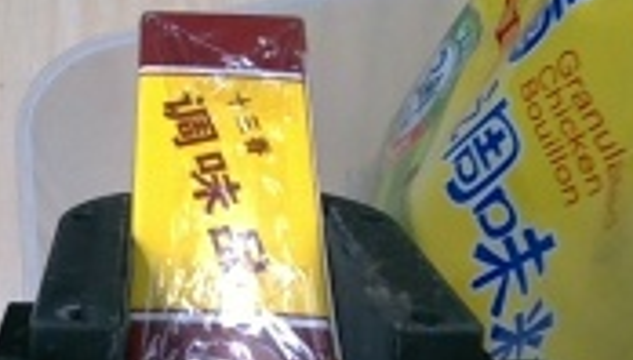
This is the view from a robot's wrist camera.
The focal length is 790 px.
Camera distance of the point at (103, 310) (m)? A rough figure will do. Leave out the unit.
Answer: 0.07
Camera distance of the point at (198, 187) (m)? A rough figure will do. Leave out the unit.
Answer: 0.09
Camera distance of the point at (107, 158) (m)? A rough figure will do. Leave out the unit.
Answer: 0.22
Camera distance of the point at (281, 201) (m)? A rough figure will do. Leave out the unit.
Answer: 0.10
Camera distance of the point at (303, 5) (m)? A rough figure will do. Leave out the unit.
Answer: 0.21
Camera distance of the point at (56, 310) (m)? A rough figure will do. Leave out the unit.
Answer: 0.07
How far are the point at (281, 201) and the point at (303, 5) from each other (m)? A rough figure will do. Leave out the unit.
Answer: 0.12
